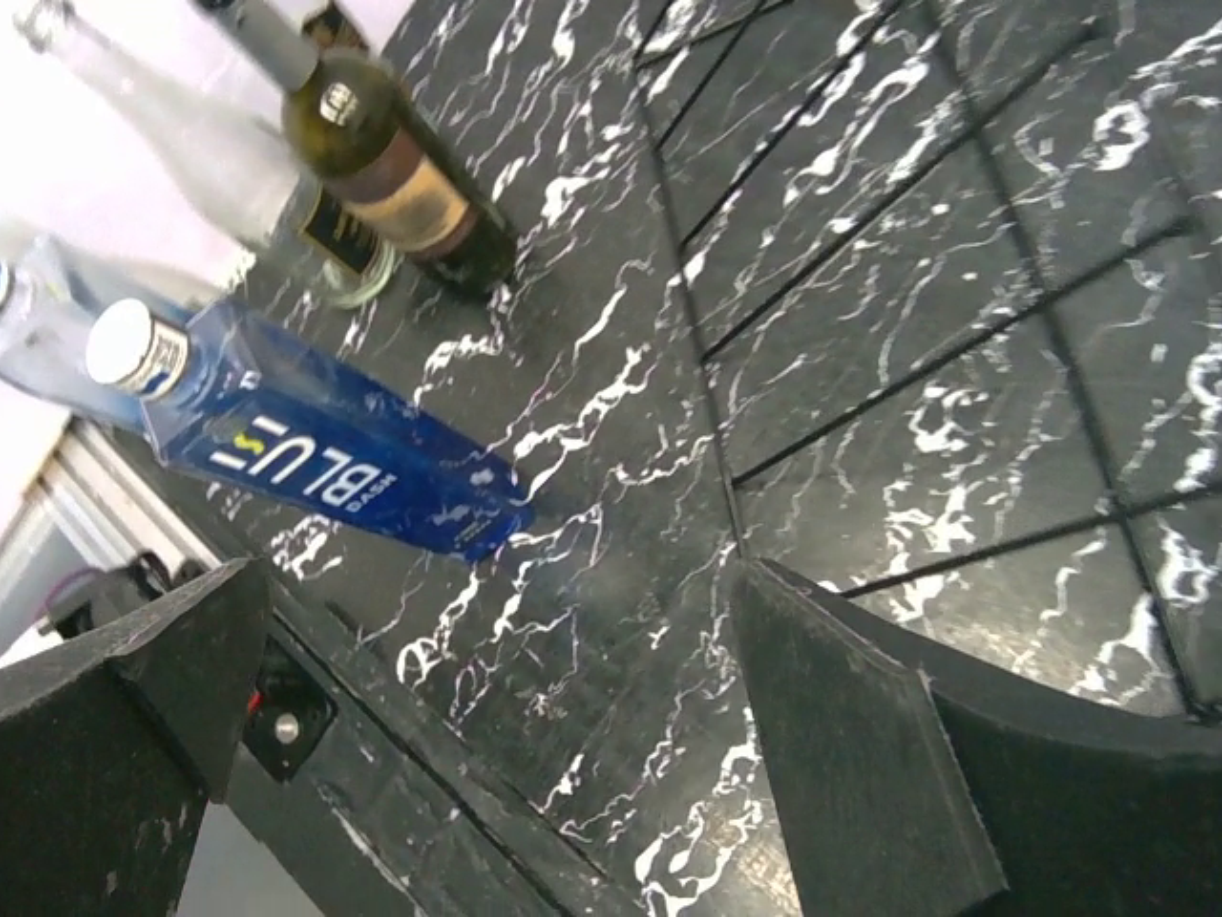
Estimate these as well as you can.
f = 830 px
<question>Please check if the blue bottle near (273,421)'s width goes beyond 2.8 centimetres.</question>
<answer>yes</answer>
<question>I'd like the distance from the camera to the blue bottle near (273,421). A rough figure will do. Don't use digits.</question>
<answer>thirty-five centimetres</answer>
